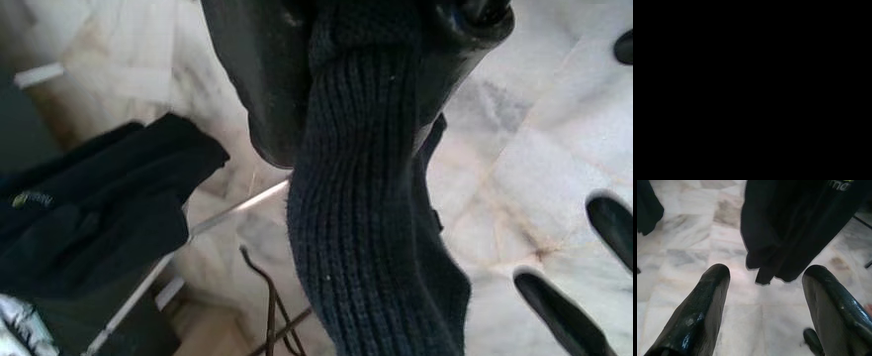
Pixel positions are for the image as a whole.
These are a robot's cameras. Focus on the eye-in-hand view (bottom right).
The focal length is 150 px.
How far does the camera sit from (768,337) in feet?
2.245

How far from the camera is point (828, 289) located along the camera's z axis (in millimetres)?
71

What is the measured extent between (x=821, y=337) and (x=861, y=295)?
0.951 metres

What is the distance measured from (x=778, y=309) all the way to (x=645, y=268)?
767 mm

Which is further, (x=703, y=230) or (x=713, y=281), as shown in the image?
(x=703, y=230)

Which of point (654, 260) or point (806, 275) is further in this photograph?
point (654, 260)

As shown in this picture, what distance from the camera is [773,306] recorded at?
760 mm

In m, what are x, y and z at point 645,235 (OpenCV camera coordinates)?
(-0.650, -0.199, 0.862)

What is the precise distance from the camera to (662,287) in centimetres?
76.9

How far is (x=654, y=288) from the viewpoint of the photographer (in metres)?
0.764

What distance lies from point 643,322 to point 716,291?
80.8cm

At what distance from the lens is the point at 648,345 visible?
2.039 feet

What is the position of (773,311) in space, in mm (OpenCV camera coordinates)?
(94, 217, 744)

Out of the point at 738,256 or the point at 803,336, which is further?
the point at 738,256

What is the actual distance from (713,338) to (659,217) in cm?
99.1

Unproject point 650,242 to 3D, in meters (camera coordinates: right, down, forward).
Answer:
(-0.637, -0.159, 0.884)

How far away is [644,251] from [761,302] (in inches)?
29.24

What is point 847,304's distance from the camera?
6.1 cm

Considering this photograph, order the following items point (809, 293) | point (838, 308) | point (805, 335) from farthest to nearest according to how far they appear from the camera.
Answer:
point (805, 335), point (809, 293), point (838, 308)

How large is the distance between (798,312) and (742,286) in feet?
1.035

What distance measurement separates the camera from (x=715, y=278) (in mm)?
75

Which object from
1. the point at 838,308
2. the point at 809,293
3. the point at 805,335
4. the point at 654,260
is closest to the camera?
the point at 838,308

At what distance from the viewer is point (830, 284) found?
0.238 feet
